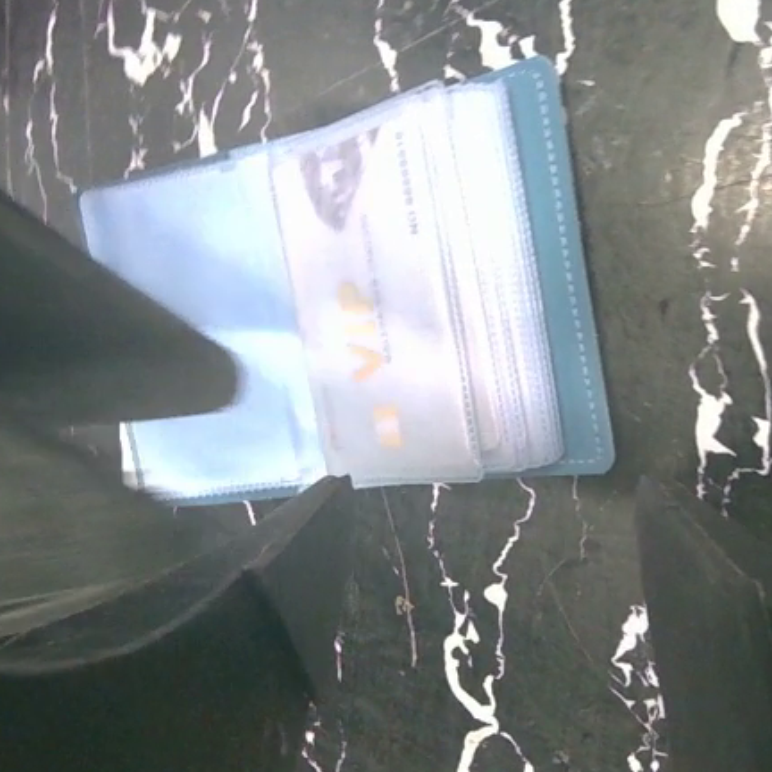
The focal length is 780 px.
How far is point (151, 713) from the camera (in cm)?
6.3
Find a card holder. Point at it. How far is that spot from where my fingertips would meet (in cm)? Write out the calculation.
Where the fingertips would meet: at (493, 490), depth ~ 14.9 cm
Card holder: at (472, 401), depth ~ 19.3 cm
Ahead = object depth - fingertip depth = 19.3 - 14.9 = 4.4 cm
Right of the fingertips ~ -0.6 cm
Down from the fingertips ~ -1.6 cm
Total distance = sqrt(ahead**2 + right**2 + down**2) = sqrt(4.4**2 + (-0.6)**2 + (-1.6)**2) = 4.7 cm
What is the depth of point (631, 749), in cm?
21.3
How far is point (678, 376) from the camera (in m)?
0.192
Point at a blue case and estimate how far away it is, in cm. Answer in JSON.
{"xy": [183, 231], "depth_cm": 22.9}
